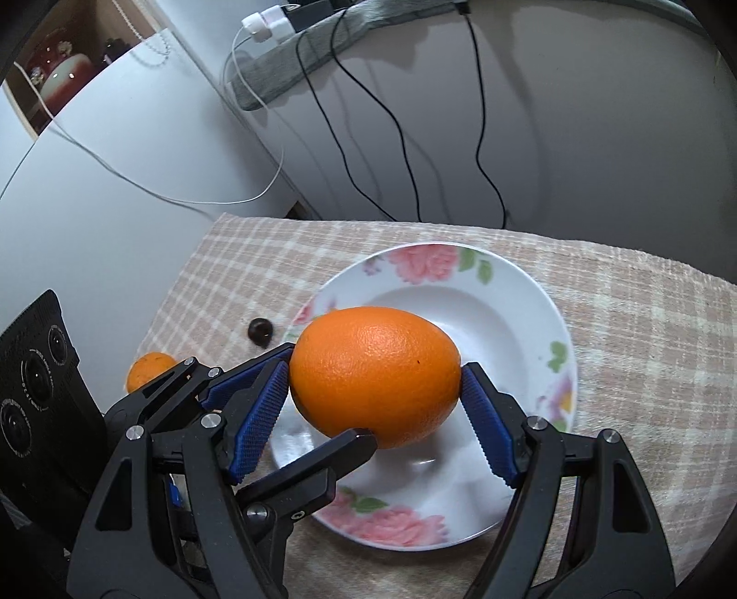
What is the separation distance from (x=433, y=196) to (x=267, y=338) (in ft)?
1.133

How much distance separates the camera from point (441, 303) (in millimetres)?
173

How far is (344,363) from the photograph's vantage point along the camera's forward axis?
0.099 metres

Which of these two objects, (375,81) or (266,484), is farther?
(375,81)

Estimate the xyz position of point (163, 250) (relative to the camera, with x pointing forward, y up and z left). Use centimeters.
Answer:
(39.1, 7.0, 35.8)

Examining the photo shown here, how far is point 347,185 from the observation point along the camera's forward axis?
1.687 feet

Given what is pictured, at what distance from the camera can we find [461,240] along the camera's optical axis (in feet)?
0.696

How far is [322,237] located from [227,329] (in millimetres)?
141

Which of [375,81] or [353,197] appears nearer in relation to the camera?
[375,81]

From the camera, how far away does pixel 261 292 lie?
278 millimetres

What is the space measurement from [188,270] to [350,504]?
0.432 m

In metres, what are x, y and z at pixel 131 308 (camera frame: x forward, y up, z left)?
(0.353, -0.028, 0.407)

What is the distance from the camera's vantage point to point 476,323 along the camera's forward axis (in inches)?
6.17

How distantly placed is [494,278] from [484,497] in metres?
0.117

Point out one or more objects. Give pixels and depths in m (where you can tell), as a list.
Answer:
- flowered plate (521, 295): 0.139 m
- counter (645, 369)
- smaller orange (148, 369): 0.225 m

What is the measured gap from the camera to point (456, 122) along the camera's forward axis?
301mm

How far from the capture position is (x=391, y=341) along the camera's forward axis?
103mm

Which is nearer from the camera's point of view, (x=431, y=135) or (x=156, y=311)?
(x=431, y=135)
